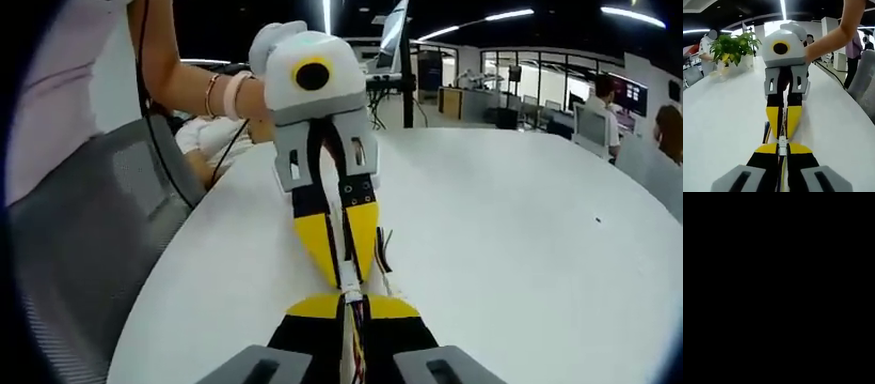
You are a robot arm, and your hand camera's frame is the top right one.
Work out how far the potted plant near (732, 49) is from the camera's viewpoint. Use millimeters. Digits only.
519
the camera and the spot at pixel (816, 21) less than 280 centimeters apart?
no
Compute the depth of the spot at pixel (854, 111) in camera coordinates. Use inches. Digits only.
7.4
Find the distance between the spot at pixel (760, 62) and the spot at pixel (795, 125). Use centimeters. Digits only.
91.7
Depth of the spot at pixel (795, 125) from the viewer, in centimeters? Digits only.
12.8
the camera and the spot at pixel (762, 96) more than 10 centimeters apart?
yes
